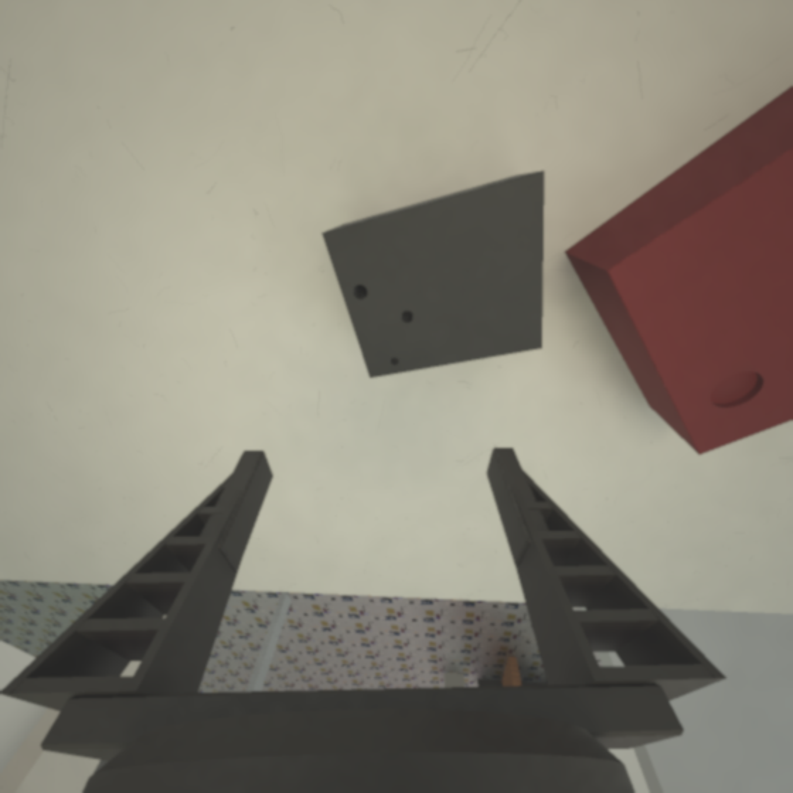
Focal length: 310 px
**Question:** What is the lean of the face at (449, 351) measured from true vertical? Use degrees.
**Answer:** 90

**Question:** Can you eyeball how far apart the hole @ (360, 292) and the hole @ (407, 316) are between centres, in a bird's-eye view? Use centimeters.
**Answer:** 2.7

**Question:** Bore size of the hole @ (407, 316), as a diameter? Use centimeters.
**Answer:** 0.7

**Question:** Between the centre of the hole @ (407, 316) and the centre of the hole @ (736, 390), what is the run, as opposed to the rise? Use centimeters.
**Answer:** 18.0

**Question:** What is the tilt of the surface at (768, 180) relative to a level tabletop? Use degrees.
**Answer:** 0

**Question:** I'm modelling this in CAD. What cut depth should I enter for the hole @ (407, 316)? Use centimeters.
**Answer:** 1.1

